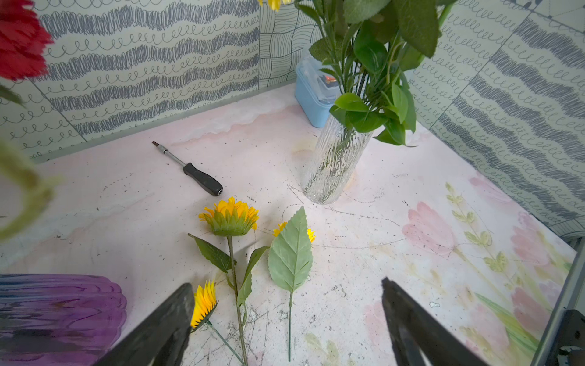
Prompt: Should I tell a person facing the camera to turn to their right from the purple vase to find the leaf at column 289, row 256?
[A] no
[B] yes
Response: [A]

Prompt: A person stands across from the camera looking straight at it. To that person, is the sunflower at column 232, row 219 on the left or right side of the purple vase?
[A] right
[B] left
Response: [B]

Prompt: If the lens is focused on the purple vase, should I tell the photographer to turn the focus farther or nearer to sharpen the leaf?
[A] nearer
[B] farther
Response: [B]

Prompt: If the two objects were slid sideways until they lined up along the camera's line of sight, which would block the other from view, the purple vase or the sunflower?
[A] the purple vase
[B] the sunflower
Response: [A]

